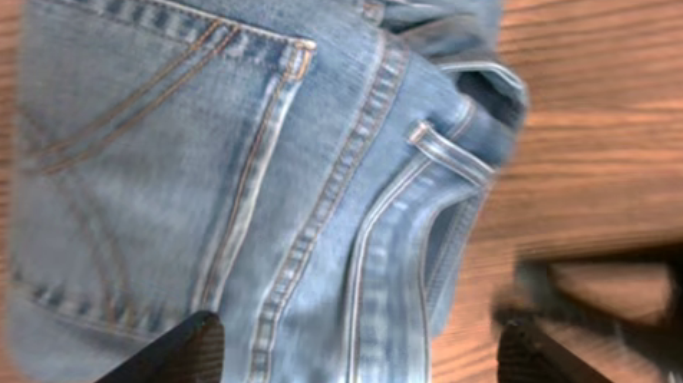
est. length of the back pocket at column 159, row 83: 16.6 centimeters
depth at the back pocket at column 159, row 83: 22.0 centimeters
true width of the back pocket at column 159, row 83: 11.5 centimeters
